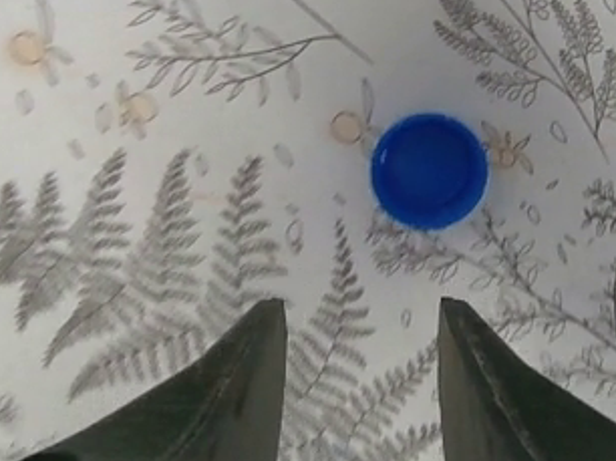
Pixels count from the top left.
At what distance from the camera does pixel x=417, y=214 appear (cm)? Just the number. 20.9
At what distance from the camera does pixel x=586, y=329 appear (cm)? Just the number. 22.3
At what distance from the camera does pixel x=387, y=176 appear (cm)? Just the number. 21.0
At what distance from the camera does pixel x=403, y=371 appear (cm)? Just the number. 23.1
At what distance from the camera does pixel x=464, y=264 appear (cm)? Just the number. 22.1
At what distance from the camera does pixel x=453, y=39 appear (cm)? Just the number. 20.6
